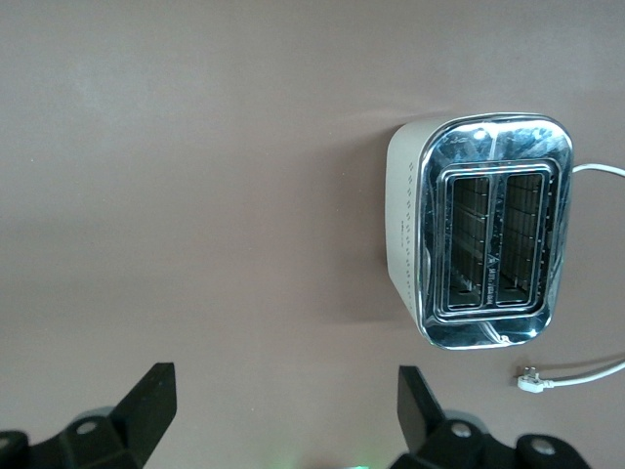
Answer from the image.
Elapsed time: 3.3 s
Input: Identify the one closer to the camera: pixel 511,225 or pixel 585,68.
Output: pixel 511,225
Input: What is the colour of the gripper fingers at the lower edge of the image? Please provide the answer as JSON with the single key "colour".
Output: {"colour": "black"}
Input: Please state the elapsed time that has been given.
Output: The elapsed time is 3.3 s.
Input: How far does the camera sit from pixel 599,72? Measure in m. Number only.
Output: 0.51
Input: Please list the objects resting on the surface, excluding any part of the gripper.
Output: Toaster, power cord, plug
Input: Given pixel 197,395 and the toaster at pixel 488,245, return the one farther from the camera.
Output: pixel 197,395
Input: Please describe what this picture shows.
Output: The picture shows a two-slot toaster with a shiny metal top on a plain surface, with a white cord and plug beside it and two dark gripper fingers at the lower edge.
